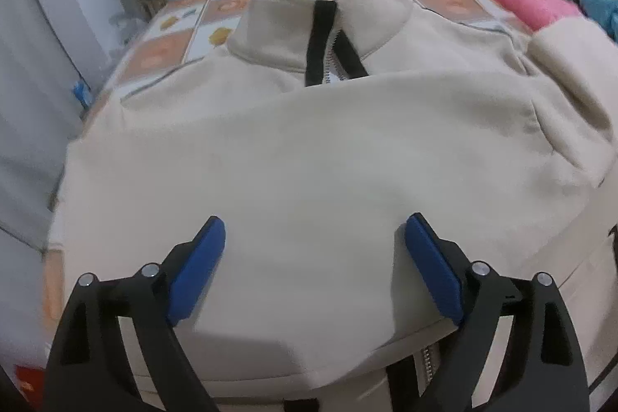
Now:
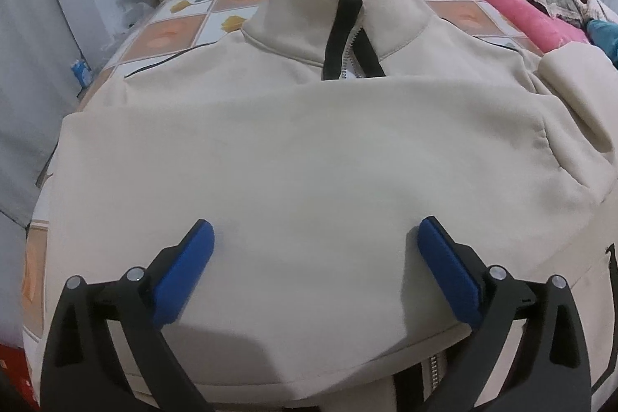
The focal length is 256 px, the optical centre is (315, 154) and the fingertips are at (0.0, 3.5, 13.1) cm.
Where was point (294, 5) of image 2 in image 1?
[273, 15]
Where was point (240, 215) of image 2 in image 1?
[238, 221]
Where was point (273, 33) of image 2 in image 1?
[256, 44]
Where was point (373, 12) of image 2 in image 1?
[351, 12]
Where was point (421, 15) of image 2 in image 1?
[402, 9]
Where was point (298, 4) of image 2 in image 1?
[276, 13]
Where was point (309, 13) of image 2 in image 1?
[287, 21]
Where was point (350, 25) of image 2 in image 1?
[328, 28]
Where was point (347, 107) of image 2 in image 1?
[329, 111]
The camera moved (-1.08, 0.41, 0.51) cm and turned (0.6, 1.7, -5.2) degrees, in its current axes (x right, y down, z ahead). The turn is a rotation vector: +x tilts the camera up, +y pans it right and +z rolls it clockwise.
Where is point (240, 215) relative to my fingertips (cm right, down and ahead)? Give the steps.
Match in image 1: (238, 221)
Lens distortion: too large to triangulate
Depth by eye ≈ 10.5 cm
Right of the camera ≈ -3.3 cm
Down from the camera ≈ 2.6 cm
Offset = (right, down, depth) - fingertips = (-3.3, 2.6, 10.5) - (0.0, 3.5, 13.1) = (-3.3, -0.9, -2.6) cm
Between the fingers? maybe
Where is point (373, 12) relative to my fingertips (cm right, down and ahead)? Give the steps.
Match in image 1: (351, 12)
Lens distortion: too large to triangulate
Depth by eye ≈ 17.0 cm
Right of the camera ≈ 4.5 cm
Down from the camera ≈ -10.9 cm
Offset = (right, down, depth) - fingertips = (4.5, -10.9, 17.0) - (0.0, 3.5, 13.1) = (4.5, -14.4, 3.9) cm
Between the fingers? no
